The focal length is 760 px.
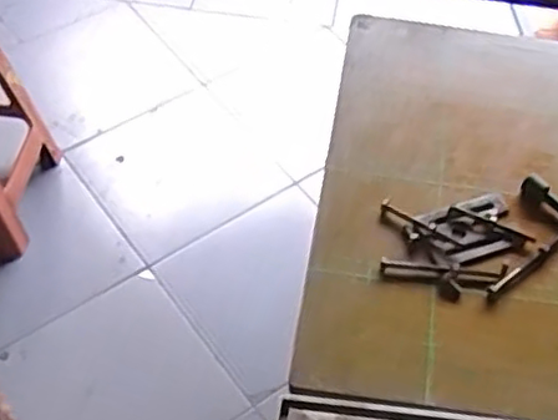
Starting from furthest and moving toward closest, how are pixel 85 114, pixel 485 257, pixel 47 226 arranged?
1. pixel 85 114
2. pixel 47 226
3. pixel 485 257

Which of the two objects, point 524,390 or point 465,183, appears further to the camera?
point 465,183

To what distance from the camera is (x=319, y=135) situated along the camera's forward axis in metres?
1.831

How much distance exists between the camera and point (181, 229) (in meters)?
1.695

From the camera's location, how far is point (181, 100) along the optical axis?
190.1cm

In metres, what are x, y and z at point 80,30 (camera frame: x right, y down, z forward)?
(-0.508, -0.459, 2.042)

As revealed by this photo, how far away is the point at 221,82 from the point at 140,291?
59.6 cm

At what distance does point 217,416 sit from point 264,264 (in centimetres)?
34.5

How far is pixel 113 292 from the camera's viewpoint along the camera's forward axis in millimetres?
1612

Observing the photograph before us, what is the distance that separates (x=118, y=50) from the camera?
79.44 inches

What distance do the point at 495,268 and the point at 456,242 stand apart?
0.119 feet

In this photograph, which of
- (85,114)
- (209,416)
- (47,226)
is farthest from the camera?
(85,114)

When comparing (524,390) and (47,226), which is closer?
(524,390)

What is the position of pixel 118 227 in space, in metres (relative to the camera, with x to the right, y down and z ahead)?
(-0.345, 0.039, 1.690)

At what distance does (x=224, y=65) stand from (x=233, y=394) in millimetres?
881

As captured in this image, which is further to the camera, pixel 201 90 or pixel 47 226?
pixel 201 90

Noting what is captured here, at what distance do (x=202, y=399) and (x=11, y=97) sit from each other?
29.02 inches

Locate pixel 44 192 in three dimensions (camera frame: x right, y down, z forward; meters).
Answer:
(-0.511, -0.036, 1.722)

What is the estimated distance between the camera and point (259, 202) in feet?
5.675

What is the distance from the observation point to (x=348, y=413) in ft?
1.608

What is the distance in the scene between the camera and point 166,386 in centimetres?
150.4

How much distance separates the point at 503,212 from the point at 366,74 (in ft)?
0.621

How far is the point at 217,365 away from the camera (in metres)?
1.508
